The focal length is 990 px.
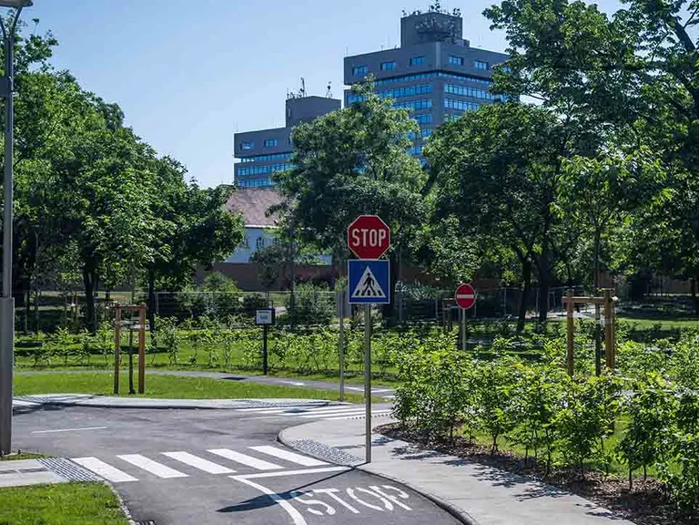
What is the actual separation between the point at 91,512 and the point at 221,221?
5232 cm

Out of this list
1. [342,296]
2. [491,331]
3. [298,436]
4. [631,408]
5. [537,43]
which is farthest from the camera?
[491,331]

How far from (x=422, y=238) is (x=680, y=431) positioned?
52.8m

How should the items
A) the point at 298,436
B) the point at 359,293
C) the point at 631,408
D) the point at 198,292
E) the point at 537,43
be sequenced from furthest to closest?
the point at 198,292
the point at 537,43
the point at 298,436
the point at 359,293
the point at 631,408

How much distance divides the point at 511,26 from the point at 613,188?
28.4m

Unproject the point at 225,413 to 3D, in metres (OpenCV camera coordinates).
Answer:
(-2.61, 3.16, 20.81)

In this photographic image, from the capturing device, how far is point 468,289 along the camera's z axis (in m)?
21.3

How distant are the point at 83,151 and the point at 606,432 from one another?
45.6 metres

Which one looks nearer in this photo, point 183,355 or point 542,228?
point 183,355

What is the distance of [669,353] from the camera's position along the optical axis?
88.9 feet

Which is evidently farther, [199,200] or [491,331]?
[199,200]

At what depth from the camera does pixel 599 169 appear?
1720 cm

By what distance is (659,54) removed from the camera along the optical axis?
129 feet

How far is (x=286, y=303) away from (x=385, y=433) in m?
45.2

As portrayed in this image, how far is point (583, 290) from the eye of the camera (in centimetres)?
6256

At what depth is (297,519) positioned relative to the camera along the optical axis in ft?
33.2

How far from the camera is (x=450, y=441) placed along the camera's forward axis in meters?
15.1

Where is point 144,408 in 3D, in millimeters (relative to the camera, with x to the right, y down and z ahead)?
(-4540, 3232, 21973)

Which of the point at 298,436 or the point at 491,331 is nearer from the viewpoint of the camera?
the point at 298,436

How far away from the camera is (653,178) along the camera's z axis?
1743cm

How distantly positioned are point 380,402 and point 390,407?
5.94 ft

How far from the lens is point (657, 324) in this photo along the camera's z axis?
56.0 m

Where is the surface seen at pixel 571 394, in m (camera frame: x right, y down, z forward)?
(2.74, 1.62, 12.20)
